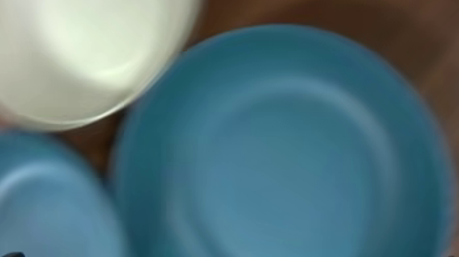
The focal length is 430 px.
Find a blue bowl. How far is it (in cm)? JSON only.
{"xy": [284, 166], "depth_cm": 29.7}
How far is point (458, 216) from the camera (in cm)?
26.6
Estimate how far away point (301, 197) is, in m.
0.293
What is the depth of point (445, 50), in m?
0.272
